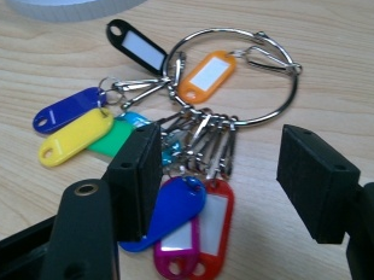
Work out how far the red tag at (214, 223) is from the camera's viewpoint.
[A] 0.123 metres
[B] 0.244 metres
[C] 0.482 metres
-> [A]
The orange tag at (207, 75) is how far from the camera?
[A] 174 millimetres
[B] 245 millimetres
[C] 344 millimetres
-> [A]
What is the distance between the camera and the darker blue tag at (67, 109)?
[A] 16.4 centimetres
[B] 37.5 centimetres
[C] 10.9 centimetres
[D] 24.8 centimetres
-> [A]
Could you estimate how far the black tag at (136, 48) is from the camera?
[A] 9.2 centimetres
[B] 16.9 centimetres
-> [B]
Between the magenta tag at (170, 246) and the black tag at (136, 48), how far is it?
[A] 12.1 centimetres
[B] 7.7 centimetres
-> [A]
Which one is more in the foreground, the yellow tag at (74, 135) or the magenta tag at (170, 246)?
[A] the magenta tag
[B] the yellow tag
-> [A]
